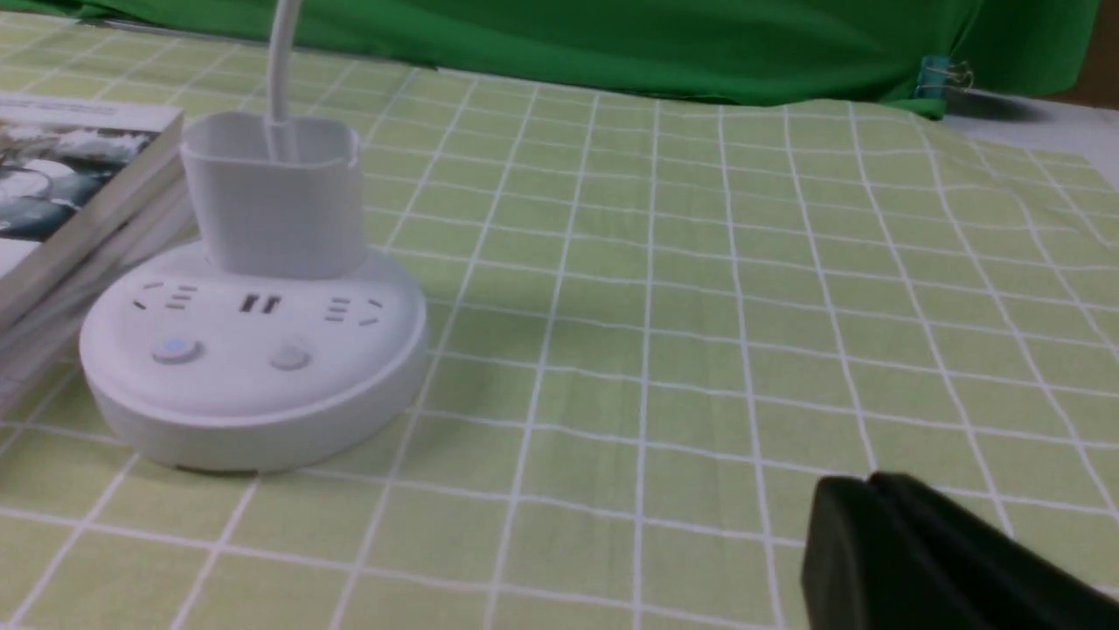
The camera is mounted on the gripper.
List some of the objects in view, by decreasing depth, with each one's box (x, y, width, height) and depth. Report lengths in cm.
green cloth: [0, 0, 1099, 117]; 59.8 cm
green checkered tablecloth: [0, 15, 1119, 615]; 39.4 cm
white desk lamp: [80, 0, 347, 472]; 31.5 cm

